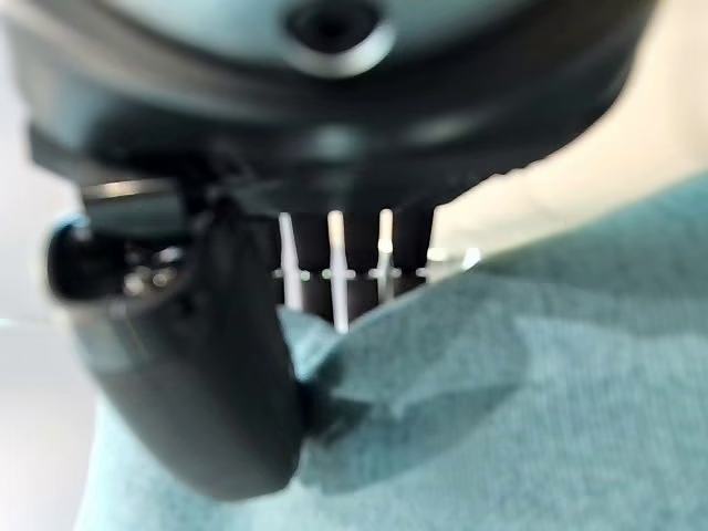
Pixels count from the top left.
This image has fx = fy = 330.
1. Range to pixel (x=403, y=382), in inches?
Pixel (x=403, y=382) sits about 3.5 in away.
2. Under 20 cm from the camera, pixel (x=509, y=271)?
yes
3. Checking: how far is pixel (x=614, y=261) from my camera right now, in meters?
0.083 m or so.
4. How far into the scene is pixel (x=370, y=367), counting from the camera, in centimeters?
That's 9.2 cm.
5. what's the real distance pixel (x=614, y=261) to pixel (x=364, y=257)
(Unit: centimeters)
Roughly 8.4 cm.
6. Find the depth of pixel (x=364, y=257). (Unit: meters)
0.141 m, roughly.
